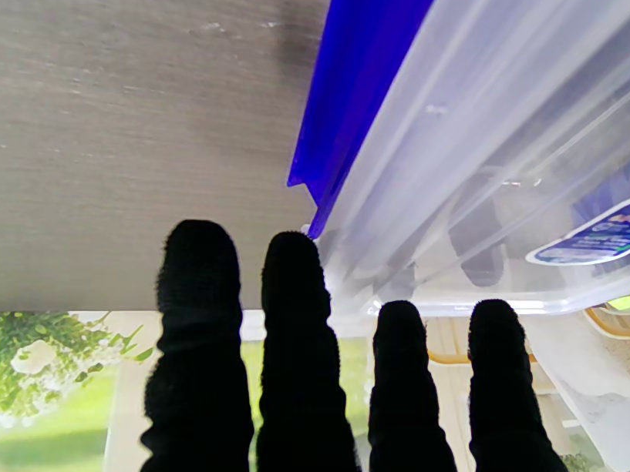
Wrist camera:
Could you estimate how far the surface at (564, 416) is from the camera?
About 46.3 centimetres.
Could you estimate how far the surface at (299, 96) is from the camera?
About 16.3 centimetres.
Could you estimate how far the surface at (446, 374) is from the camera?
About 46.8 centimetres.
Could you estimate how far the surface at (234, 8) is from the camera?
About 12.9 centimetres.
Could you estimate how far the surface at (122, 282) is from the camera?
About 35.2 centimetres.
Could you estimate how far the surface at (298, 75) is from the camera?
About 15.3 centimetres.
